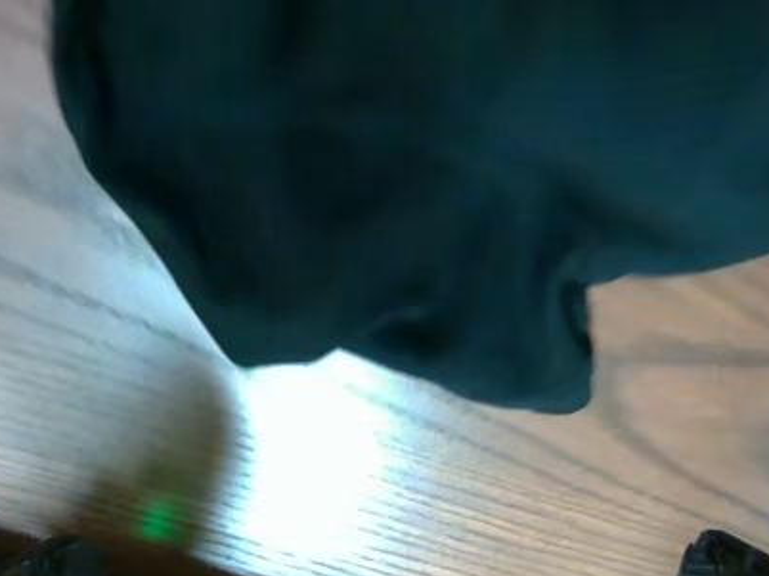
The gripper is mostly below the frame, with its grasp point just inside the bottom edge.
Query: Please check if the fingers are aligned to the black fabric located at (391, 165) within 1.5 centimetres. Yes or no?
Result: No.
